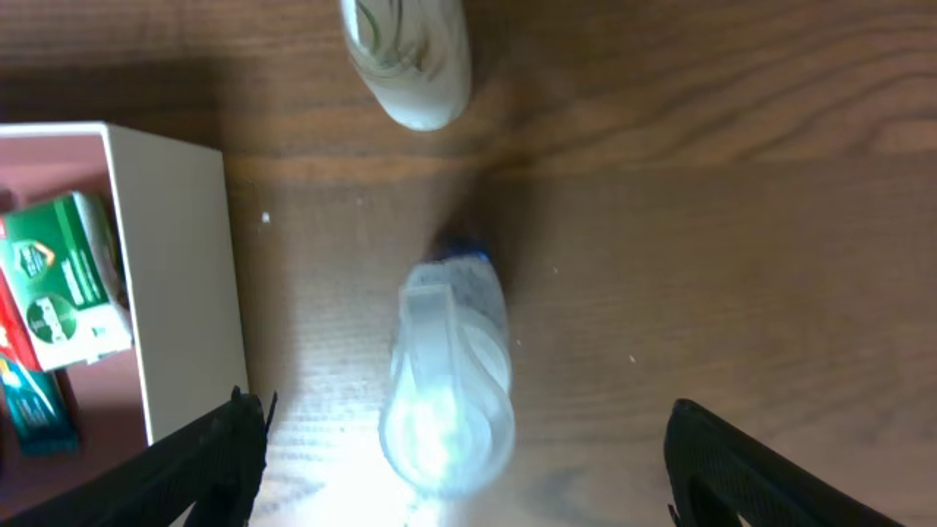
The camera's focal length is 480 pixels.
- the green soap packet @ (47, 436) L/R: left
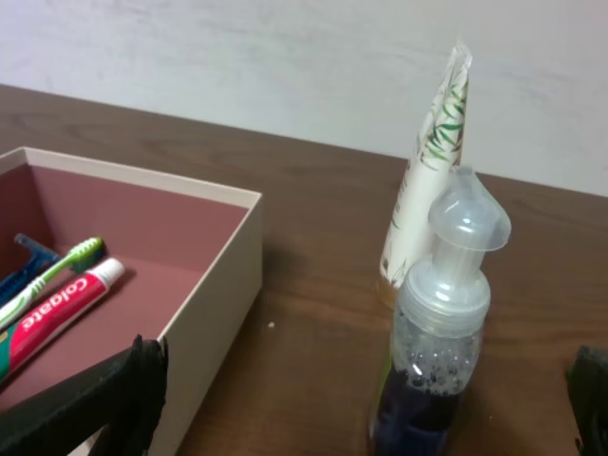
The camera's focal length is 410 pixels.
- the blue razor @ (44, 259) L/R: left
